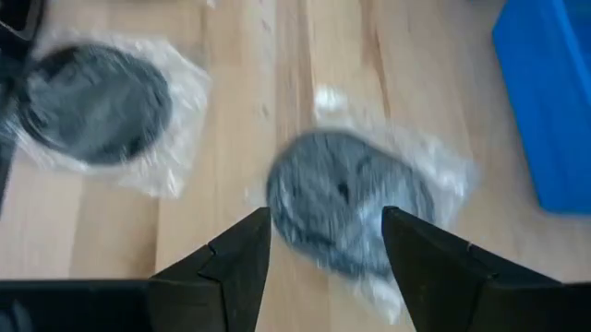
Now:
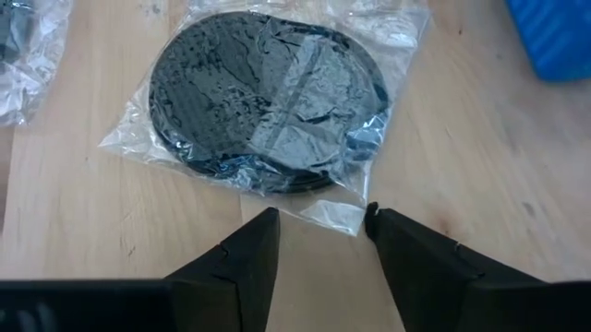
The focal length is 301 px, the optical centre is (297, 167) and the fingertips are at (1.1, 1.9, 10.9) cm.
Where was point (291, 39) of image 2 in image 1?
[378, 171]
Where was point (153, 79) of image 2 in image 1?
[272, 175]
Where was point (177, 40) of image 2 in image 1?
[292, 151]
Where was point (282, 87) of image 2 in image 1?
[367, 205]
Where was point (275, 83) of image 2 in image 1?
[363, 200]
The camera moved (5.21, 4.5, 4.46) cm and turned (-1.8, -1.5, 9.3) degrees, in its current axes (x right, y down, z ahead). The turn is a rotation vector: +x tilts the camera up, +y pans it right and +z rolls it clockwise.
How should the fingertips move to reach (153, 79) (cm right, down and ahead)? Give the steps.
Match in image 1: (272, 175)
Lens distortion: small
Without the rotation = (272, 175) rotated by (1.8, 1.5, -9.3) degrees = (281, 169)
Shift in x = 281 − 153 = 128 px
Pixels from centre = 281 − 297 = -16 px
Depth = (focal length × move right − pixels from centre × move ahead) / shift = (301 × 5.21 − (-16) × 4.46) / 128 = (1568.21 − (-71.36)) / 128 = 1639.57 / 128 = 12.8 cm
Right of the camera = (x − centre x) × depth / focal length = (153 − 297) × 12.8 / 301 = -6.1 cm
Down from the camera = (y − centre y) × depth / focal length = (79 − 167) × 12.8 / 301 = -3.7 cm
From the fingertips = (right, down, depth) − fingertips = (-6.1, -3.7, 12.8) − (1.1, 1.9, 10.9) = (-7.2, -5.6, 1.9) cm
Between the fingers? no
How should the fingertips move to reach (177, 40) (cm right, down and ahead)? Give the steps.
Match in image 1: (292, 151)
Lens distortion: small
Without the rotation = (292, 151) rotated by (1.8, 1.5, -9.3) degrees = (297, 142)
Shift in x = 297 − 177 = 120 px
Pixels from centre = 297 − 297 = 0 px
Depth = (focal length × move right − pixels from centre × move ahead) / shift = (301 × 5.21 − 0 × 4.46) / 120 = (1568.21 − 0) / 120 = 1568.21 / 120 = 13.1 cm
Right of the camera = (x − centre x) × depth / focal length = (177 − 297) × 13.1 / 301 = -5.2 cm
Down from the camera = (y − centre y) × depth / focal length = (40 − 167) × 13.1 / 301 = -5.5 cm
From the fingertips = (right, down, depth) − fingertips = (-5.2, -5.5, 13.1) − (1.1, 1.9, 10.9) = (-6.3, -7.4, 2.2) cm
Between the fingers? no
